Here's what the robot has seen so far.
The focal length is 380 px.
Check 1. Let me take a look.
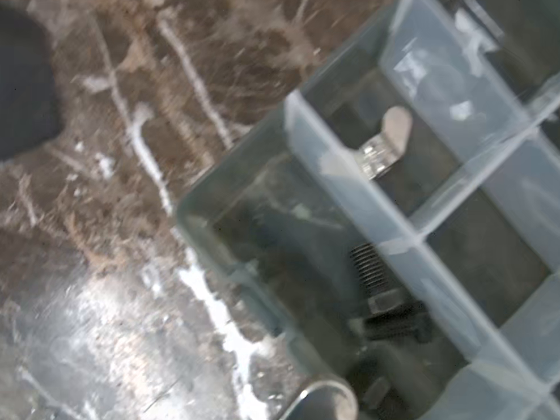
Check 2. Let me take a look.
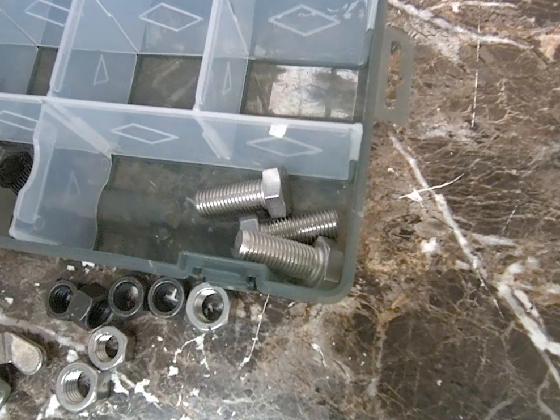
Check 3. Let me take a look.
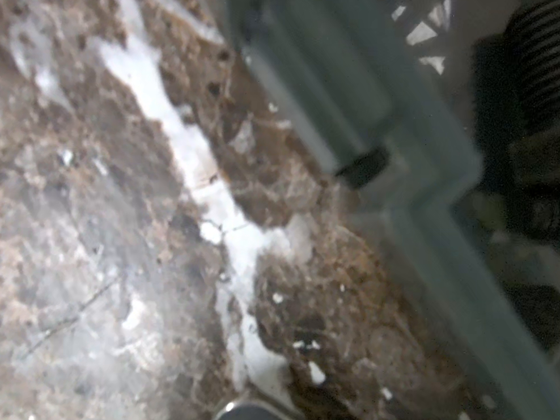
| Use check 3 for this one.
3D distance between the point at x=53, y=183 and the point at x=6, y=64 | 25 millimeters |
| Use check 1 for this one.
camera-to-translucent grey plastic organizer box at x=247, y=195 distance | 206 millimeters |
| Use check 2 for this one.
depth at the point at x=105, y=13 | 219 millimeters |
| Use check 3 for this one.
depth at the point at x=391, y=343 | 93 millimeters |
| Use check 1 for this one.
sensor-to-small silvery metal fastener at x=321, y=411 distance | 84 millimeters |
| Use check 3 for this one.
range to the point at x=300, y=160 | 92 millimeters |
